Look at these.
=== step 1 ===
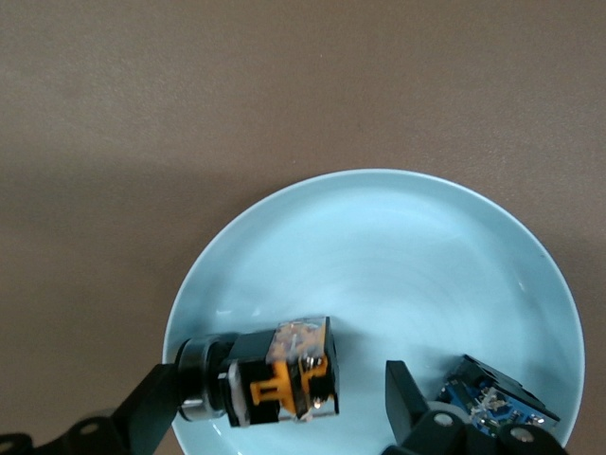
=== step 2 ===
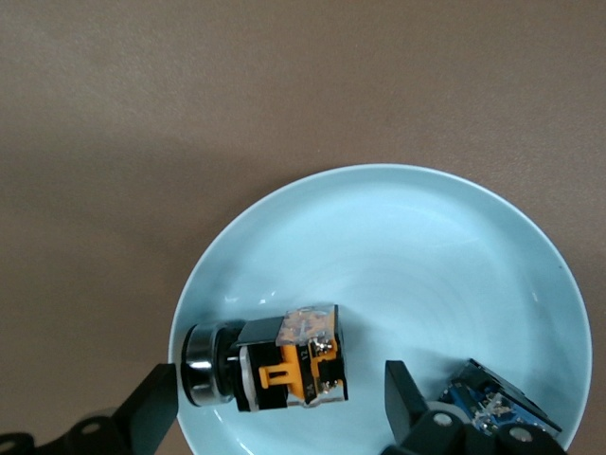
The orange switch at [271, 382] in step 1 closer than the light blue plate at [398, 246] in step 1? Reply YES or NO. YES
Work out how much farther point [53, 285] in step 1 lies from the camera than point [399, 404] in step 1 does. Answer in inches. ~2.1 inches
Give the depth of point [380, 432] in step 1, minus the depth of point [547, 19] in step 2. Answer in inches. 1.2 inches
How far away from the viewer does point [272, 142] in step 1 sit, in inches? ~6.6 inches
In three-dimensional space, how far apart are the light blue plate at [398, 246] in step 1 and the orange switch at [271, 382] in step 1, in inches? ~3.2 inches
